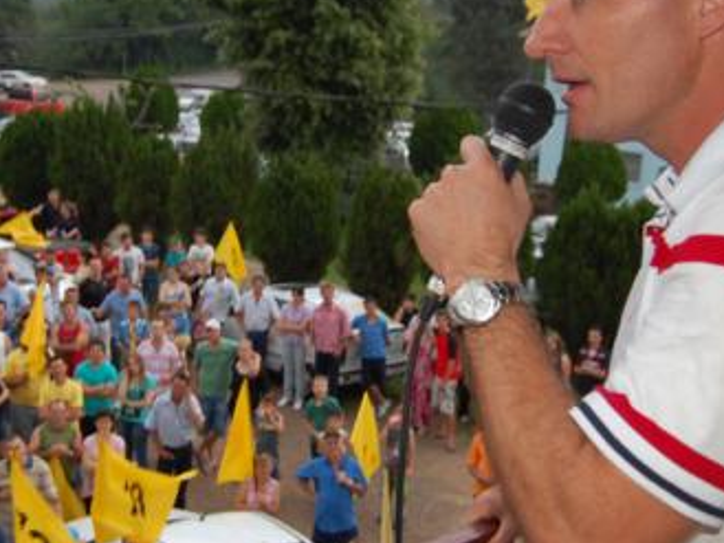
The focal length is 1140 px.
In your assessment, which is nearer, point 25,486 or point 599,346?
point 25,486

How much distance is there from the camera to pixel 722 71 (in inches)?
58.1

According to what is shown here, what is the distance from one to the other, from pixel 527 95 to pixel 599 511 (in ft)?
2.85

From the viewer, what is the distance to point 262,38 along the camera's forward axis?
2563cm

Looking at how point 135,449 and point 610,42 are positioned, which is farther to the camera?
point 135,449

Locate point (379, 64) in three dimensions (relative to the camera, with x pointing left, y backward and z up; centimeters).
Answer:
(-38, -2542, 461)

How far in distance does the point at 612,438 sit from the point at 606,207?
14949 millimetres

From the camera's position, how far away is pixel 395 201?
17.4 m

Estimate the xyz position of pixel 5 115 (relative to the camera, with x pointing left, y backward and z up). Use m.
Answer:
(13.06, -41.19, 5.72)

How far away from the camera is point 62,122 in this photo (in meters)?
22.7

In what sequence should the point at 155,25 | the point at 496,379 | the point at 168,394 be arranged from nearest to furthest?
the point at 496,379 < the point at 168,394 < the point at 155,25

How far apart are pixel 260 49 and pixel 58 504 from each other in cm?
1865

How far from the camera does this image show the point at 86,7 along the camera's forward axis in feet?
211

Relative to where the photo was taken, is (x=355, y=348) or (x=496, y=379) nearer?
(x=496, y=379)

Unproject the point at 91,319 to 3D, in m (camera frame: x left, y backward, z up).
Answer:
(2.99, -12.51, -0.53)

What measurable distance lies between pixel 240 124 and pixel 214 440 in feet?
52.2

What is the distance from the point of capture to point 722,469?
3.89 ft

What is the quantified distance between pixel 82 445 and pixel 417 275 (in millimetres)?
8992

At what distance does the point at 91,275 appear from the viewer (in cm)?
1468

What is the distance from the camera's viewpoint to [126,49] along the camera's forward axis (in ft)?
209

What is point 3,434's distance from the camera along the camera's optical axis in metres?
10.7

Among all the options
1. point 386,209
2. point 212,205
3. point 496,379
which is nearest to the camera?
point 496,379

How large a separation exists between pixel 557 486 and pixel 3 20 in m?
67.5
